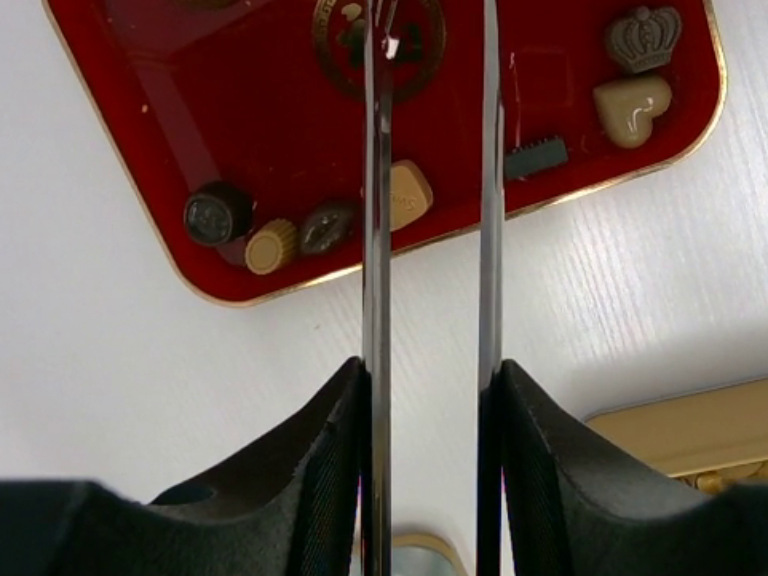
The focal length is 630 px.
In photo terms, if a rope tied to the cream heart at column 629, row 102 is pulled rightwards, does the cream heart move away from the centre or toward the centre?
away from the centre
Someone sees this photo directly on a screen. Which half, right or left, should they look at to find the cream heart?
right
Would the centre of the photo get closer to the red tray at column 243, row 93 if the red tray at column 243, row 93 were nudged slightly leftward?
no
